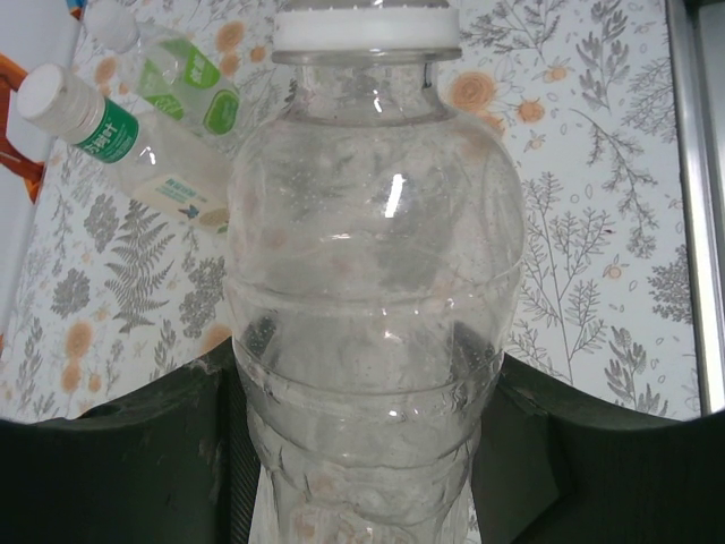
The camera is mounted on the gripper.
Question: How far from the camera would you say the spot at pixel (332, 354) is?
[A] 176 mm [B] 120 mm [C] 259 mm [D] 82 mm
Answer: D

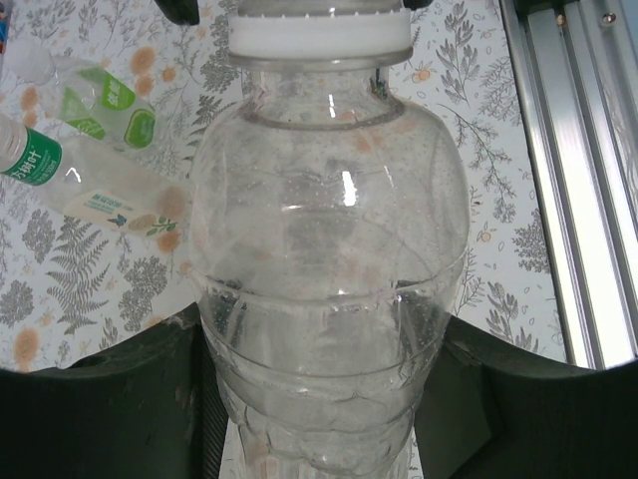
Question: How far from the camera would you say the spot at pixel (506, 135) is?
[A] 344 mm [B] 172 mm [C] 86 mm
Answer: A

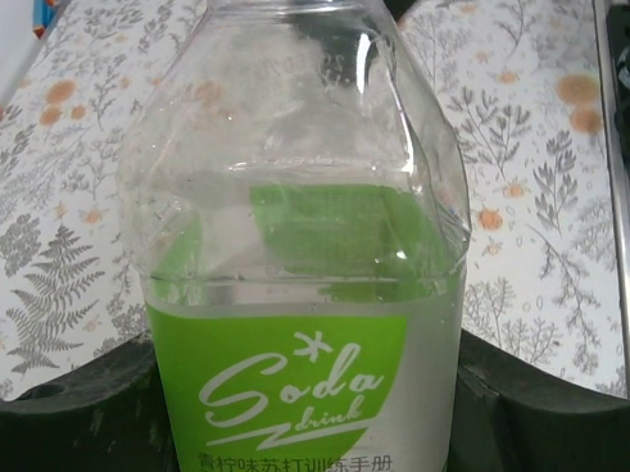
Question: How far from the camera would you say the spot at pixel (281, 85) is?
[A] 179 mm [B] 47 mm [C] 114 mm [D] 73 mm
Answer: D

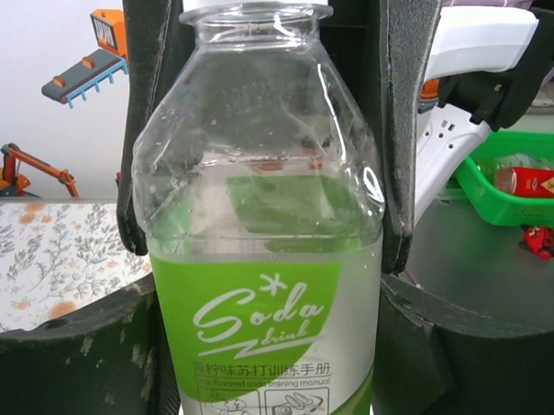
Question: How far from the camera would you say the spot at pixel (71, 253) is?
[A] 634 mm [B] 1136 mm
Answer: A

